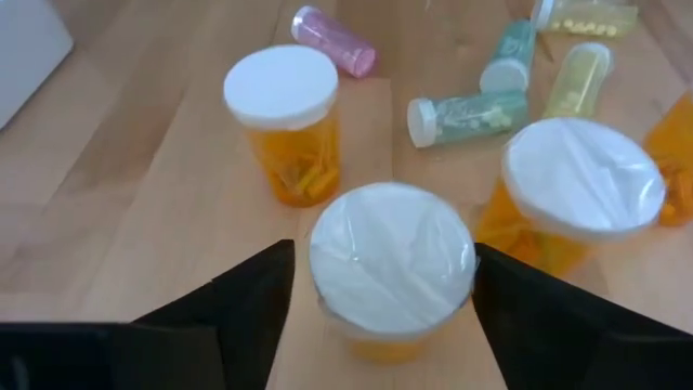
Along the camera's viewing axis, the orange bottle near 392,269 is nine centimetres out.
